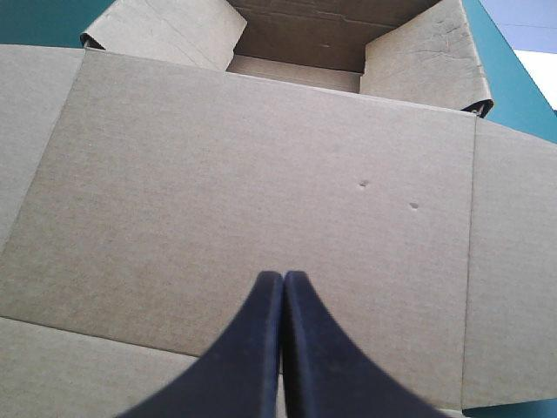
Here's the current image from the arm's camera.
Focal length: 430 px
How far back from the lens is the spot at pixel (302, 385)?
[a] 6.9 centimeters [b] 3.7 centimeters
[a] 6.9 centimeters
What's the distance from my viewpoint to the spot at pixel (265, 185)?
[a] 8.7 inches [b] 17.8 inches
[a] 8.7 inches
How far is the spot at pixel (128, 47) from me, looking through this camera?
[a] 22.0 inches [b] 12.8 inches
[b] 12.8 inches
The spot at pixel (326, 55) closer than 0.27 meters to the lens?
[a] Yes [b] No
[b] No
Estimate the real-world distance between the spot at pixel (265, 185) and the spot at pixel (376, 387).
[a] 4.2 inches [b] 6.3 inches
[b] 6.3 inches
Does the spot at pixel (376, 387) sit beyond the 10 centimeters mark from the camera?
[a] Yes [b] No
[b] No
